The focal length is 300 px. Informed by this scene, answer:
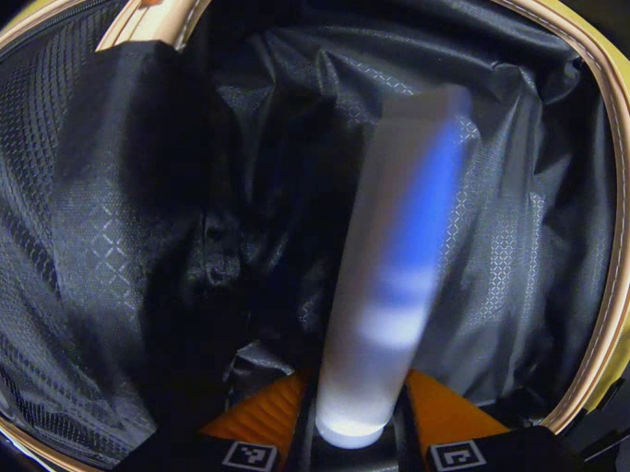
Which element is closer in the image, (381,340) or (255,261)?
(381,340)

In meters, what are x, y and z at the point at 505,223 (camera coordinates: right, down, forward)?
(0.108, -0.009, 0.141)

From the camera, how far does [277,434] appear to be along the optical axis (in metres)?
0.08

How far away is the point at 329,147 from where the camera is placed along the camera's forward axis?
5.25 inches

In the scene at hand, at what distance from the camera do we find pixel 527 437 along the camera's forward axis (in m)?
0.05

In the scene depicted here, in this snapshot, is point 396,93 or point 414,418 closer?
point 414,418

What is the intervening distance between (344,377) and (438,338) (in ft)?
0.27

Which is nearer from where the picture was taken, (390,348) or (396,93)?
(390,348)

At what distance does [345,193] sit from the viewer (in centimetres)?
13.4

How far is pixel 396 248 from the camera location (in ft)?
0.27

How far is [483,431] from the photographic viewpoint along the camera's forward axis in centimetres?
6.5

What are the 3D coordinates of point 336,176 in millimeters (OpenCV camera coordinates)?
(9, -32, 134)

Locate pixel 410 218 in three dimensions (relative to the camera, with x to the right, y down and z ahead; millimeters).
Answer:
(27, -6, 81)

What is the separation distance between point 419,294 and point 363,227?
0.098 ft

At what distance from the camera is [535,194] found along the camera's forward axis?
139mm

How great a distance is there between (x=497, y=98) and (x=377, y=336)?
0.522 feet

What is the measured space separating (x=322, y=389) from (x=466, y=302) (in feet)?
0.33

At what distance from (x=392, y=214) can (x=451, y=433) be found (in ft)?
0.28

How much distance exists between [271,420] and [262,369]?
0.06 m

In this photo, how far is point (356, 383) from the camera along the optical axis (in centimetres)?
9.1

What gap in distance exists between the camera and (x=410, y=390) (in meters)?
0.10
